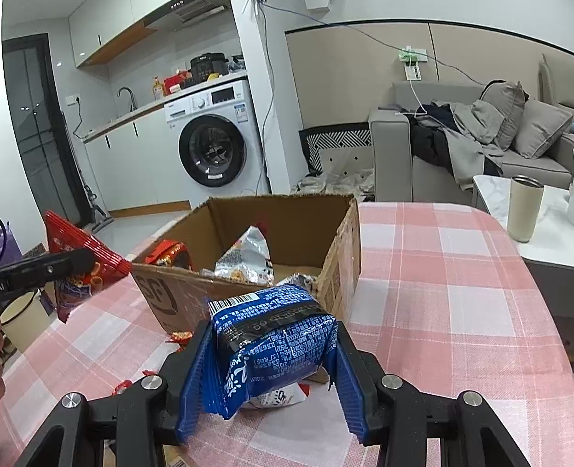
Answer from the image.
* **the spot at (x=65, y=137) camera depth:** 2.29 m
* **distance from camera to the spot at (x=81, y=85):** 2.31 m
* **farther target (the spot at (x=216, y=146), the spot at (x=137, y=73)):** the spot at (x=137, y=73)
